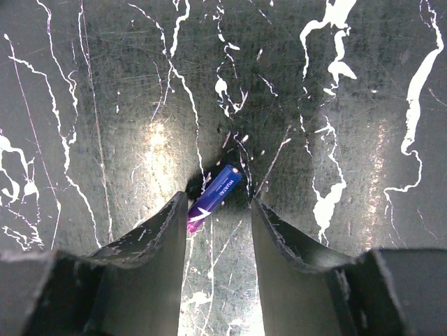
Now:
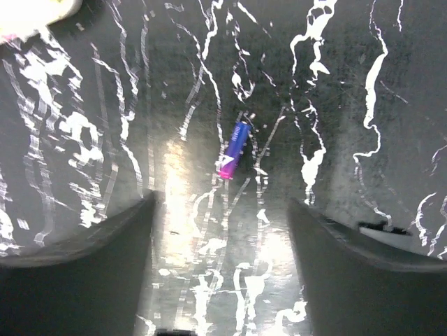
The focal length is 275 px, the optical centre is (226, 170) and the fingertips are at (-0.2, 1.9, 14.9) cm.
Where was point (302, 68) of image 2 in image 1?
[316, 70]
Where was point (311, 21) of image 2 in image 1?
[332, 0]
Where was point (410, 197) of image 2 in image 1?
out of view
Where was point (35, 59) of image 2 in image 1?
out of view
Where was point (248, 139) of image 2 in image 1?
[240, 170]
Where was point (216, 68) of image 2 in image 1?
[190, 70]
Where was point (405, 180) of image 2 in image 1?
out of view
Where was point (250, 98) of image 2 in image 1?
[241, 113]
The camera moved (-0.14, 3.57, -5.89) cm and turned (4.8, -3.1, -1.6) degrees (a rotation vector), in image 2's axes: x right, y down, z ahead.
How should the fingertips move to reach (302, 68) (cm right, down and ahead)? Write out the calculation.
In image 1: (316, 70)
Lens distortion: small
Corrected for the turn = (316, 70) rotated by (-4.8, 3.1, 1.6) degrees = (333, 96)
Parallax in x = 333 - 302 = 31 px
Pixels from centre = 333 - 226 = 107 px
Depth = (focal length * move right - pixels from centre * move ahead) / parallax = (275 * (-0.14) - 107 * (-5.89)) / 31 = (-38.5 - (-630.23)) / 31 = 591.73 / 31 = 19.1 cm
Right of the camera = (x - centre x) * depth / focal length = (302 - 226) * 19.1 / 275 = 5.3 cm
Down from the camera = (y - centre y) * depth / focal length = (68 - 170) * 19.1 / 275 = -7.1 cm
Offset = (right, down, depth) - fingertips = (5.3, -7.1, 19.1) - (-0.2, 1.9, 14.9) = (5.5, -9.0, 4.2) cm
If I closed now, would that point be between the fingertips? no
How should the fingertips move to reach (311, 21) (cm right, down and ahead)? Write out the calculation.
In image 1: (332, 0)
Lens distortion: small
Corrected for the turn = (332, 0) rotated by (-4.8, 3.1, 1.6) degrees = (348, 30)
Parallax in x = 348 - 311 = 37 px
Pixels from centre = 348 - 226 = 122 px
Depth = (focal length * move right - pixels from centre * move ahead) / parallax = (275 * (-0.14) - 122 * (-5.89)) / 37 = (-38.5 - (-718.58)) / 37 = 680.08 / 37 = 18.4 cm
Right of the camera ≈ 5.8 cm
Down from the camera ≈ -10.1 cm
Offset = (right, down, depth) - fingertips = (5.8, -10.1, 18.4) - (-0.2, 1.9, 14.9) = (6.0, -12.0, 3.5) cm
If I closed now, would that point be between the fingertips? no
